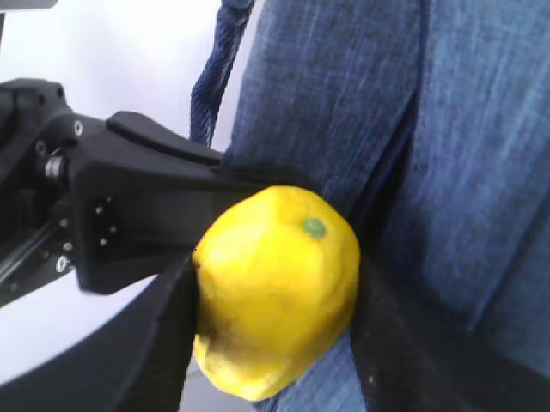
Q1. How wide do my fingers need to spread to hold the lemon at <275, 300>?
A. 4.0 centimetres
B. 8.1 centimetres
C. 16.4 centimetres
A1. A

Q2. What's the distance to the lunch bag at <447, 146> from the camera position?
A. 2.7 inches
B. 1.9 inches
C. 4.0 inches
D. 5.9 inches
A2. C

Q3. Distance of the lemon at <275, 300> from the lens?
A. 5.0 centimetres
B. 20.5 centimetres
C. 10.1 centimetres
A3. C

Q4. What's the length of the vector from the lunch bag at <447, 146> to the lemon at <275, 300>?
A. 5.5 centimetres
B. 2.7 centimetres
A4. A

